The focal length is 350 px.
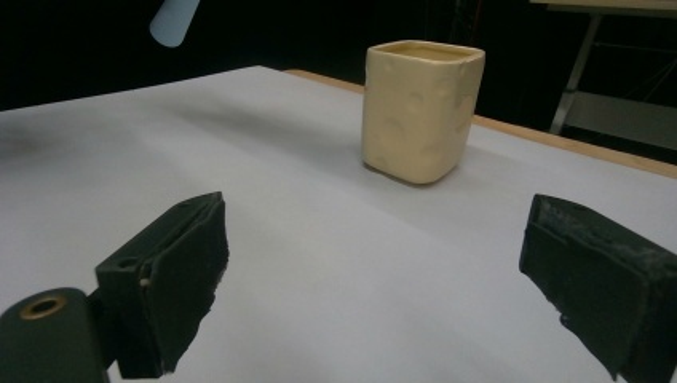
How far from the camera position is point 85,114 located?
462 millimetres

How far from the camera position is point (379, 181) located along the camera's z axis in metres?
0.327

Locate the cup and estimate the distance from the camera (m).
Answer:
(422, 109), 0.276 m

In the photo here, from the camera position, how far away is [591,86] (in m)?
1.472

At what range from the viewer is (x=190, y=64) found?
34.87 inches

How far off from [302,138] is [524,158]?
247 mm

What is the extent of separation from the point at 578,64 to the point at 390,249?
1601mm

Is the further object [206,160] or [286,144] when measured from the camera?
[286,144]

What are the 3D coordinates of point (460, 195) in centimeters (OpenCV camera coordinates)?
(10.9, 0.4, 30.9)

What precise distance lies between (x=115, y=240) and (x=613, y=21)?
70.37 inches

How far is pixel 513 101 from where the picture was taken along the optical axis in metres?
1.638

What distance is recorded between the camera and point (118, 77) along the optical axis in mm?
736

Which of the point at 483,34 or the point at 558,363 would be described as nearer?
the point at 558,363

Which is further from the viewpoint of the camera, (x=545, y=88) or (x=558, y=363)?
(x=545, y=88)

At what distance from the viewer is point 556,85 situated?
153.1 centimetres

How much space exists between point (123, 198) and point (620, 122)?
1802mm

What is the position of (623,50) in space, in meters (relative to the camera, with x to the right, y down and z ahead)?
(1.133, -0.559, 1.367)

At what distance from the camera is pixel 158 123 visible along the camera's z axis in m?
0.437
